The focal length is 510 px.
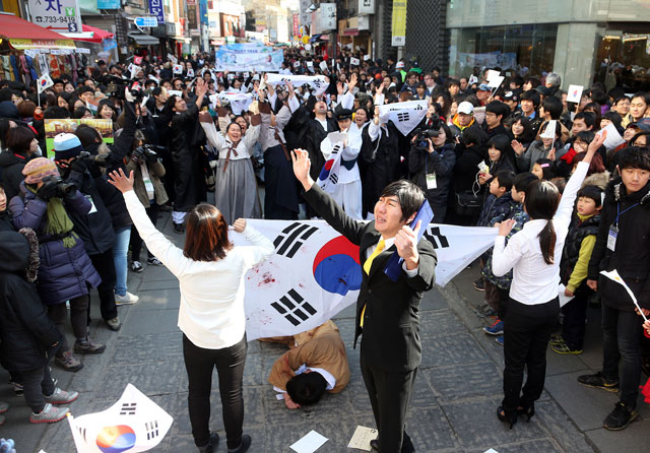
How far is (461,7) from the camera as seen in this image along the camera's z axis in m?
17.7

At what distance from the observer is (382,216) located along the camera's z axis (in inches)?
105

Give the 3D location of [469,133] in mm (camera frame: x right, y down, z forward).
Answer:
(1683, -1080, 5910)

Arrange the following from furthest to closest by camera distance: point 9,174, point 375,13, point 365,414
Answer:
1. point 375,13
2. point 9,174
3. point 365,414

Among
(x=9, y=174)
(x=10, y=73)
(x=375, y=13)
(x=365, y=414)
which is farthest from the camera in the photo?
(x=375, y=13)

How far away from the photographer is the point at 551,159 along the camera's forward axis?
17.3 ft

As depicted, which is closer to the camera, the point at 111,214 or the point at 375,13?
the point at 111,214

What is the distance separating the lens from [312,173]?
23.2 feet

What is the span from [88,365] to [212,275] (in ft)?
7.49

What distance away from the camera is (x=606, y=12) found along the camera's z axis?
11.1 m

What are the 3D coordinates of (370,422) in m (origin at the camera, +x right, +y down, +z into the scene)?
(0.33, 1.42, 3.69)

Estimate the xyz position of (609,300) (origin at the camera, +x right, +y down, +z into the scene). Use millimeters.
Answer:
(1998, 516, 3564)

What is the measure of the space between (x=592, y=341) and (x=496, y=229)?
5.52 ft

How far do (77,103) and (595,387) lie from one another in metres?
7.71

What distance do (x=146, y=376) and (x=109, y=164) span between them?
6.74 feet

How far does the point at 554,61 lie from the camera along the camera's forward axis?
41.4ft

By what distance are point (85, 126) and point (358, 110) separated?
3.32 m

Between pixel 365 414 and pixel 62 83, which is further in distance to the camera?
pixel 62 83

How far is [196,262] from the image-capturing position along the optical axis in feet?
9.54

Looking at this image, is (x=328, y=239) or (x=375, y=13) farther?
(x=375, y=13)

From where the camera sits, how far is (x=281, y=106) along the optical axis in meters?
7.15

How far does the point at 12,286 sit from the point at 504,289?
3832 millimetres

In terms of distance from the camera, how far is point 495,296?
468 centimetres
